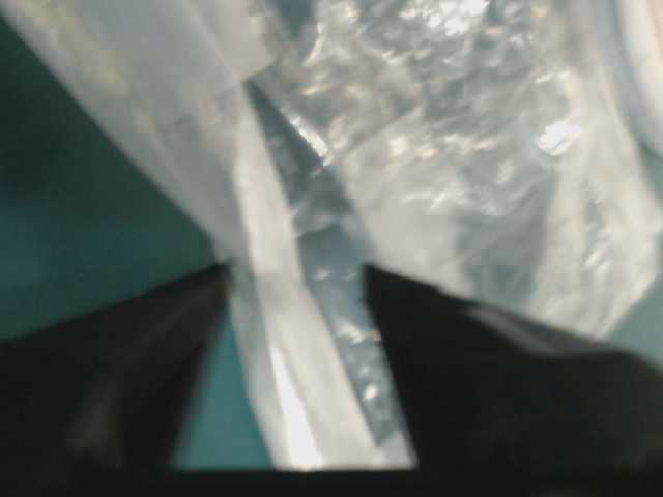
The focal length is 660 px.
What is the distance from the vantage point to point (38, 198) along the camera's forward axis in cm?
14.8

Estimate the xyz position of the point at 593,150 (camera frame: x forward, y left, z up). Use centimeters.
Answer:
(27.5, -11.4, 3.9)

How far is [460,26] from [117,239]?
0.449 ft

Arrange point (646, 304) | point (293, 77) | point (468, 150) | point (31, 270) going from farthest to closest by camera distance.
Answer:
point (646, 304) → point (468, 150) → point (293, 77) → point (31, 270)

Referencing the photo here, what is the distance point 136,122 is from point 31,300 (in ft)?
0.175

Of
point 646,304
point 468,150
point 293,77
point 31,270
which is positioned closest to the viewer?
point 31,270

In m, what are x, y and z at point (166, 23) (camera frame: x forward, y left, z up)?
(0.159, 0.037, 0.054)

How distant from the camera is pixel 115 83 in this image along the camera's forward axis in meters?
0.166

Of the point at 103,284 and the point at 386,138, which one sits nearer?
the point at 103,284

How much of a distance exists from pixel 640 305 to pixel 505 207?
11.3cm

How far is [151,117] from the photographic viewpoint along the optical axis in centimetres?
17.4

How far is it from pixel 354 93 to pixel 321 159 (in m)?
0.023

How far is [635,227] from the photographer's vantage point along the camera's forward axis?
11.82 inches

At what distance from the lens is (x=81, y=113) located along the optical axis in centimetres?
15.4

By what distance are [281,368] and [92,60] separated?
9.7cm

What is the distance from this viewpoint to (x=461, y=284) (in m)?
0.234

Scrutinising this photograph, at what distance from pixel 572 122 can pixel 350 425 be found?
0.152m

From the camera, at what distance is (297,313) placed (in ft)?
0.633

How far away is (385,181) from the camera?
20.8 centimetres

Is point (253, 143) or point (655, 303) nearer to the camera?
point (253, 143)

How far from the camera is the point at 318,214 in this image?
0.194m

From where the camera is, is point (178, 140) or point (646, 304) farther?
point (646, 304)

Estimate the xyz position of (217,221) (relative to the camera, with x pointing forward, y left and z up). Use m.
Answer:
(0.182, 0.028, 0.007)
